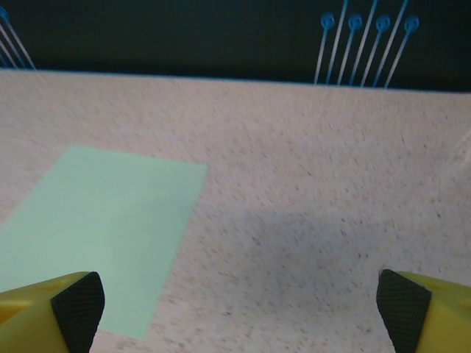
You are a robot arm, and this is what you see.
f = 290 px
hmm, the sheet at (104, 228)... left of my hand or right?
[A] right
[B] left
B

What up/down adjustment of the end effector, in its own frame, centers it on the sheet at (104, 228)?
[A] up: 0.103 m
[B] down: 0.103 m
B

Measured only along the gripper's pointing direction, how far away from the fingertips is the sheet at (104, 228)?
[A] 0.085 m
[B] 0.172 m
B

